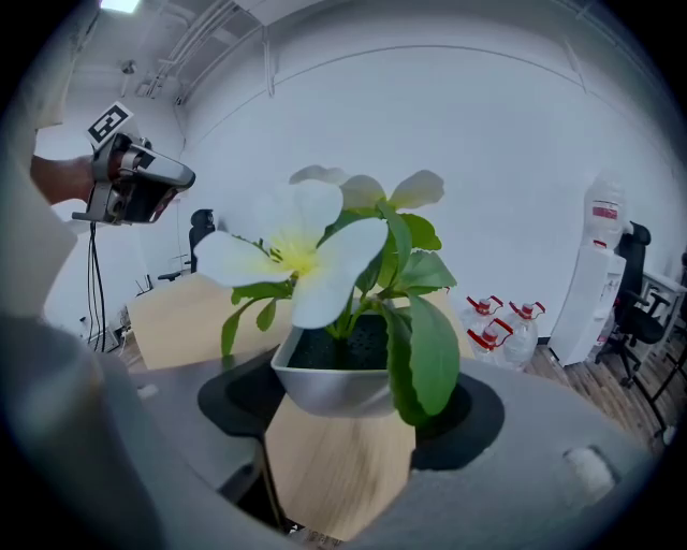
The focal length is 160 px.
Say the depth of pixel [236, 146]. 1099 mm
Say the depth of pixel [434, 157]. 700 mm
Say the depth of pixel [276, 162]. 1026 mm
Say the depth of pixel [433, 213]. 800 mm
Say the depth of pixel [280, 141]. 961 mm
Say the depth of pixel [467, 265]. 811 mm
